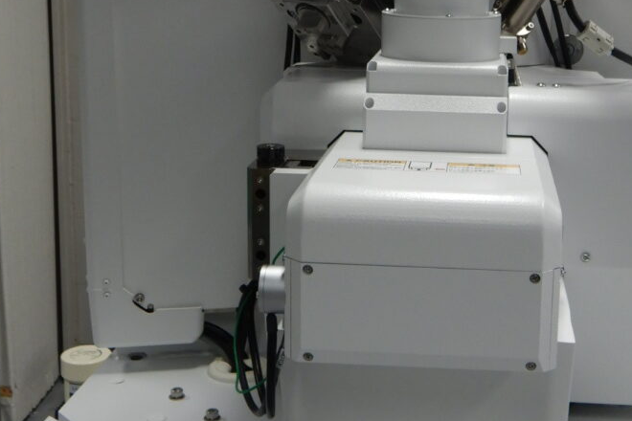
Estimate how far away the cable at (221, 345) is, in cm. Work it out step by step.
Edges: (203, 325), (236, 370)
Actual span ≈ 6.7 cm
Span in the image = √((236 - 203)² + (370 - 325)²) = 56 px
Focal length ≈ 1060 px
Distance from the camera = focal length × actual span / span in the image = 1060 × 6.7 / 56 = 126.8 cm
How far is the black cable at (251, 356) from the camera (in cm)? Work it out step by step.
Edges: (243, 285), (253, 415)
Actual span ≈ 13.1 cm
Span in the image = √((253 - 243)² + (415 - 285)²) = 130 px
Distance from the camera = focal length × actual span / span in the image = 1060 × 13.1 / 130 = 106.8 cm
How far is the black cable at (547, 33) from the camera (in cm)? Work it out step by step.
Edges: (538, 9), (559, 67)
Actual span ≈ 7.1 cm
Span in the image = √((559 - 538)² + (67 - 9)²) = 62 px
Distance from the camera = focal length × actual span / span in the image = 1060 × 7.1 / 62 = 121.4 cm
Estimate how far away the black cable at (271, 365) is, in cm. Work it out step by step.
Edges: (273, 313), (271, 418)
Actual span ≈ 10.4 cm
Span in the image = √((273 - 271)² + (418 - 313)²) = 105 px
Distance from the camera = focal length × actual span / span in the image = 1060 × 10.4 / 105 = 105.0 cm
